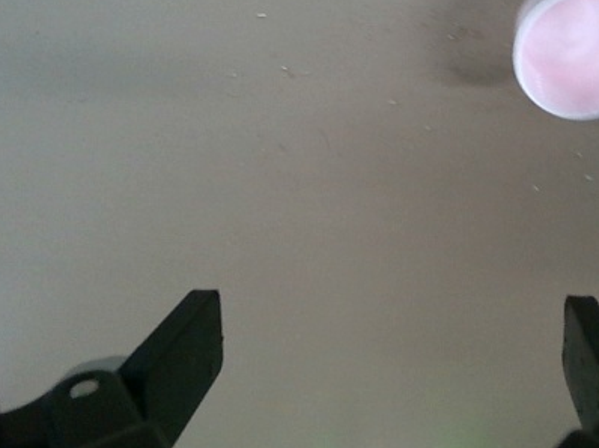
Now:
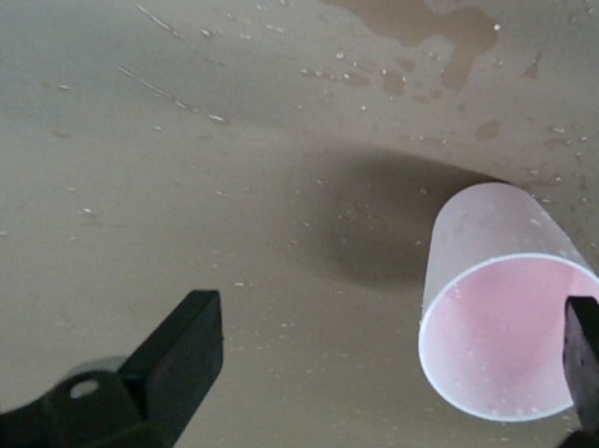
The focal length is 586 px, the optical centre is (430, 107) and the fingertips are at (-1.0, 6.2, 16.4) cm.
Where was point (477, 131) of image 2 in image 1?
out of view
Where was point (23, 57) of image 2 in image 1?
out of view
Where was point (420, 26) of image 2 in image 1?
out of view
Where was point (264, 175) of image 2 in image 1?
[393, 17]
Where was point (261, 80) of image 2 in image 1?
out of view
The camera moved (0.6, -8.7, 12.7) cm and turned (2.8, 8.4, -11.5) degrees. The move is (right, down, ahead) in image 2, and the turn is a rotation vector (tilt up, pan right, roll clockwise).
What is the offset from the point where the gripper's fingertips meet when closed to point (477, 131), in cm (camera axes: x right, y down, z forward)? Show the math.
In image 1: out of view, so can't triangulate
Depth by eye ≈ 28.1 cm
Right of the camera = (x - centre x) · depth / focal length = (477 - 430) · 28.1 / 586 = 2.3 cm
Down from the camera = (y - centre y) · depth / focal length = (131 - 107) · 28.1 / 586 = 1.2 cm
Offset = (right, down, depth) - fingertips = (2.3, 1.2, 28.1) - (-1.0, 6.2, 16.4) = (3.3, -5.0, 11.7) cm
Would closing now pinch that exact spot? no
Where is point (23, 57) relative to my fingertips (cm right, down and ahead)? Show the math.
In image 1: out of view, so can't triangulate
Depth by eye ≈ 26.0 cm
Right of the camera ≈ -18.3 cm
Down from the camera ≈ -2.2 cm
Offset = (right, down, depth) - fingertips = (-18.3, -2.2, 26.0) - (-1.0, 6.2, 16.4) = (-17.3, -8.4, 9.6) cm
Would closing now pinch that exact spot? no
